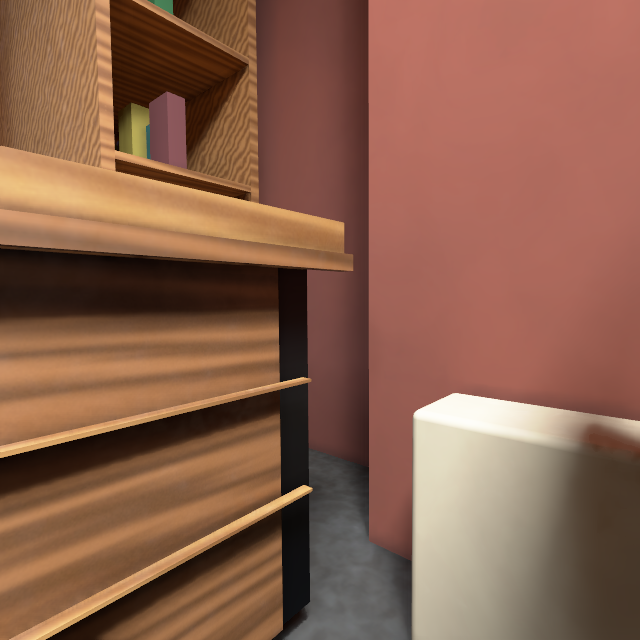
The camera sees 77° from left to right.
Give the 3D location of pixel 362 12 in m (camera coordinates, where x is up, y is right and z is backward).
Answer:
(1.068, 0.148, -1.389)

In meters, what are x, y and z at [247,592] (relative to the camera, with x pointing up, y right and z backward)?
(-0.420, -0.112, -0.617)

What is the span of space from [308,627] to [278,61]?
74.67 inches

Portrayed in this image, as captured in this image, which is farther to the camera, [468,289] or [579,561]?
[468,289]

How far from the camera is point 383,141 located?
939 millimetres

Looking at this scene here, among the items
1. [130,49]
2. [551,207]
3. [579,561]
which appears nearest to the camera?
[579,561]

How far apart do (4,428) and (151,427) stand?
14.8 cm

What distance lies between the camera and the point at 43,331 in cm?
40.4

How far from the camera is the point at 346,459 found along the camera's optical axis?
153.0 cm

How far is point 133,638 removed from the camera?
1.586ft

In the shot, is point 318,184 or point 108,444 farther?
point 318,184

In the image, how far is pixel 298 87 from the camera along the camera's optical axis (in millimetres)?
1600

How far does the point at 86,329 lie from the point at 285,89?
1551mm

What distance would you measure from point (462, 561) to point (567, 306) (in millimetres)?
466

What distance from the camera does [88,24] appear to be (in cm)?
120.4

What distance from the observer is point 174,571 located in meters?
0.522

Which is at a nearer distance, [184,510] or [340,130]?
[184,510]

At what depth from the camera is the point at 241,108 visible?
1635 mm

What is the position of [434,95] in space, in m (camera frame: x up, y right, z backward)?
(0.479, 0.244, -0.853)

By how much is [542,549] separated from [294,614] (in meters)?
0.446

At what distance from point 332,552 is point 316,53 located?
168.3 centimetres

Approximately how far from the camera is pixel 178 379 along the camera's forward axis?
518 millimetres

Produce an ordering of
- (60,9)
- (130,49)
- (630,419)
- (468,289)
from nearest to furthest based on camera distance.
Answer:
1. (630,419)
2. (468,289)
3. (60,9)
4. (130,49)
